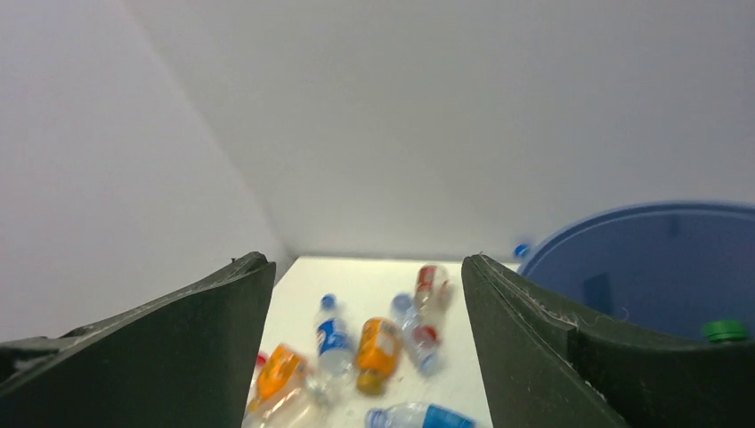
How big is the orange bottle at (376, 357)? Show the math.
Physical size ~ 12.2 cm
Edges: (368, 394), (386, 319)
Size in the image = sqrt((386 - 368)**2 + (394 - 319)**2) = 77 px
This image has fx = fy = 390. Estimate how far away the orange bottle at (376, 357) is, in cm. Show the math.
Distance from the camera = focal length * physical size / size in the image = 390 * 12.2 / 77 = 61.8 cm
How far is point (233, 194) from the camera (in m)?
0.947
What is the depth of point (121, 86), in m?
0.745
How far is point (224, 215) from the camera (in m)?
0.922
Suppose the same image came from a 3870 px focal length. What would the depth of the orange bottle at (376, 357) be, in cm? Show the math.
Distance from the camera = focal length * physical size / size in the image = 3870 * 12.2 / 77 = 613.2 cm
